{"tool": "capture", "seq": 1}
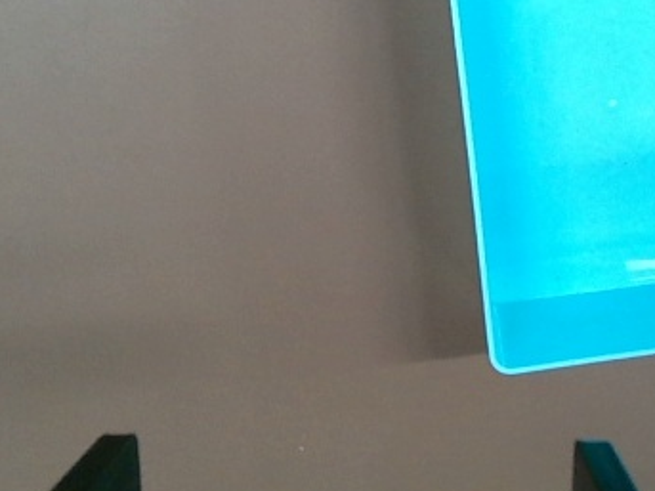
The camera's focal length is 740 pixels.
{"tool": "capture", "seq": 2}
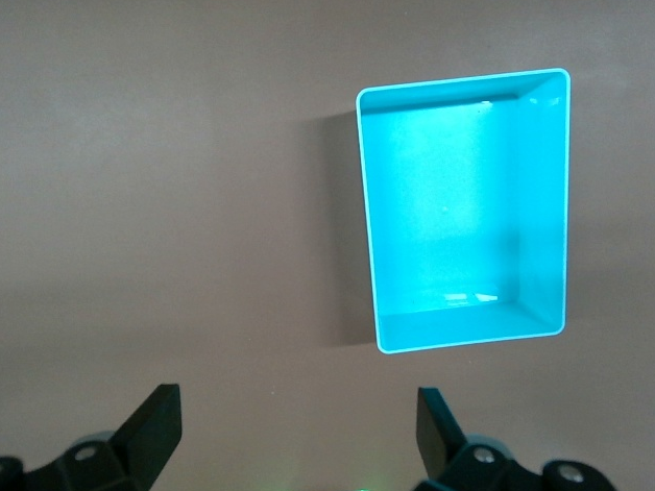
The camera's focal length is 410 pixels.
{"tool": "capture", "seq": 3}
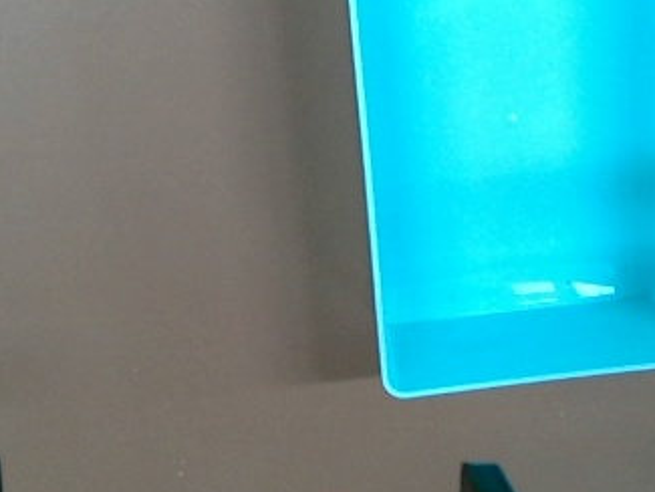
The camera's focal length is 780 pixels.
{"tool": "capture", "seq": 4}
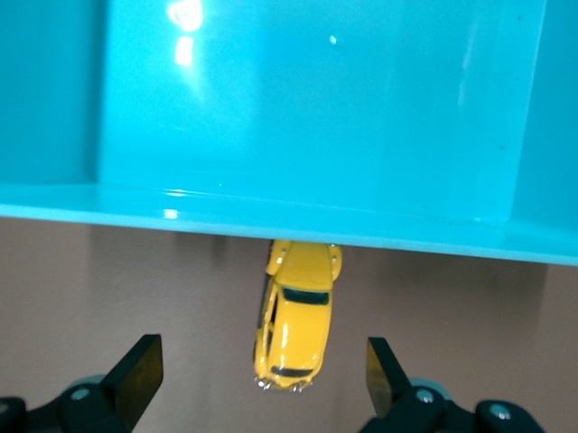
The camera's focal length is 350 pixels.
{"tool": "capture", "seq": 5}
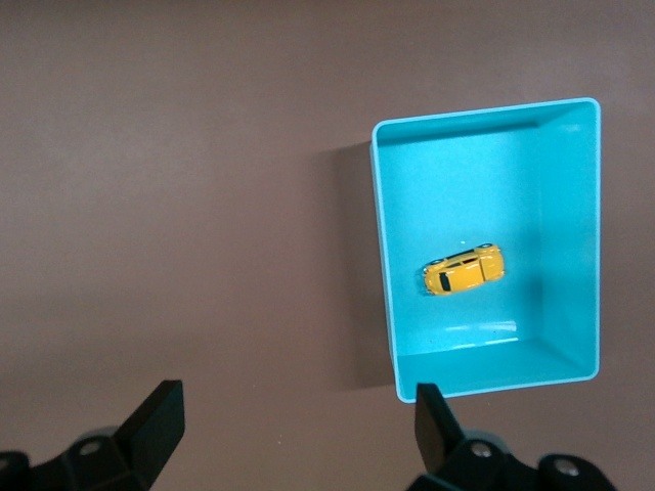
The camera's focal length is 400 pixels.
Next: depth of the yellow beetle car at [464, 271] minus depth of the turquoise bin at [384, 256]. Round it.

Depth-wise, the yellow beetle car at [464, 271] exceeds the turquoise bin at [384, 256] by 3 inches.

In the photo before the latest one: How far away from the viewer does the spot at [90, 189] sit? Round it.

The spot at [90, 189] is at a depth of 8 inches.

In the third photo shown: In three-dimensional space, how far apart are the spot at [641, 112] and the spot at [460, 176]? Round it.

From the spot at [641, 112] to the spot at [460, 176] it is 6 inches.

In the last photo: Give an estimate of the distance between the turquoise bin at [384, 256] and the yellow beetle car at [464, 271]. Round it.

The Euclidean distance from the turquoise bin at [384, 256] to the yellow beetle car at [464, 271] measures 6 inches.

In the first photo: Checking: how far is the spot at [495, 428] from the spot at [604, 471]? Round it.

The actual distance between the spot at [495, 428] and the spot at [604, 471] is close to 21 inches.

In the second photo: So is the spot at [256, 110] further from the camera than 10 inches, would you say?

Yes

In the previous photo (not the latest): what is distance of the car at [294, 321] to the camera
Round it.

Measured from the camera, the car at [294, 321] is 9 inches away.

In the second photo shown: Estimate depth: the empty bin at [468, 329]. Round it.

The distance from the camera to the empty bin at [468, 329] is 21 inches.

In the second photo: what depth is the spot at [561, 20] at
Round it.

The image puts the spot at [561, 20] at a depth of 21 inches.

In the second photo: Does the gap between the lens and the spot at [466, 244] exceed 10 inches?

Yes

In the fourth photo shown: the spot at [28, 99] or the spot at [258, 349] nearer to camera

Between the spot at [28, 99] and the spot at [258, 349], the one more in the foreground is the spot at [28, 99].

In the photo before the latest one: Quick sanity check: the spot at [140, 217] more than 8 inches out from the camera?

No

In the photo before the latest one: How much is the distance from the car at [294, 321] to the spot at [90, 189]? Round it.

The 3D distance between the car at [294, 321] and the spot at [90, 189] comes to 6 inches.

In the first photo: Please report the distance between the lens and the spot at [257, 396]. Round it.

The camera is separated from the spot at [257, 396] by 25 inches.

